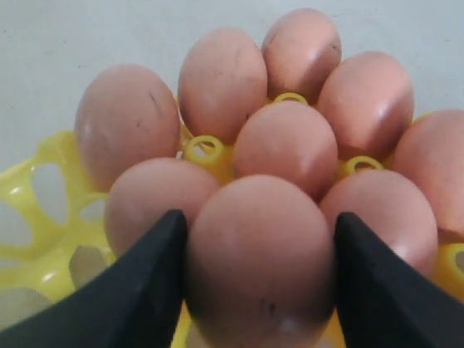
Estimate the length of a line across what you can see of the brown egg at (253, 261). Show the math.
Real size: about 3.6 cm
Opposite edges: (186, 261), (334, 261)
Apparent size = 334 - 186 = 148 px
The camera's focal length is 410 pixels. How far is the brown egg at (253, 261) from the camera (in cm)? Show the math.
Distance from the camera = focal length * real size / apparent size = 410 * 3.6 / 148 = 10.0 cm
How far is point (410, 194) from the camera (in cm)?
13.3
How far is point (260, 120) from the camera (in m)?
0.15
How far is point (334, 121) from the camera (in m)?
0.18
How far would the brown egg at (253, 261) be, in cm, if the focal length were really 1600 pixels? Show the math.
Distance from the camera = focal length * real size / apparent size = 1600 * 3.6 / 148 = 38.9 cm
